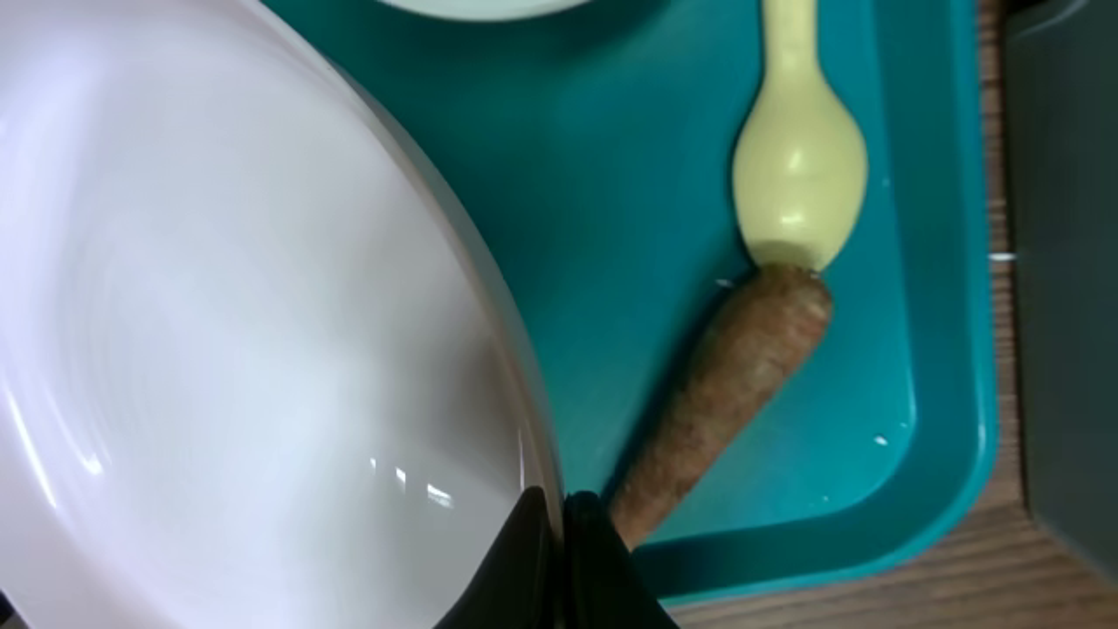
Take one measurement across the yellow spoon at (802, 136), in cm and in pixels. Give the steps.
True span ≈ 3.1 cm
Edge pixels: (739, 136), (863, 136)
Apparent span = 863 − 739 = 124 px
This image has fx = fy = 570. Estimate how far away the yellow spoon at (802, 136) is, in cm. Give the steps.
Depth = focal length × true span / apparent span = 570 × 3.1 / 124 = 14.2 cm
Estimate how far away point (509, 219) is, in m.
0.167
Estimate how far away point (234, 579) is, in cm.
13.8
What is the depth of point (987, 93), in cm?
14.6
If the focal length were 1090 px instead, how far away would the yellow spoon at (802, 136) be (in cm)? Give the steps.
Depth = focal length × true span / apparent span = 1090 × 3.1 / 124 = 27.2 cm
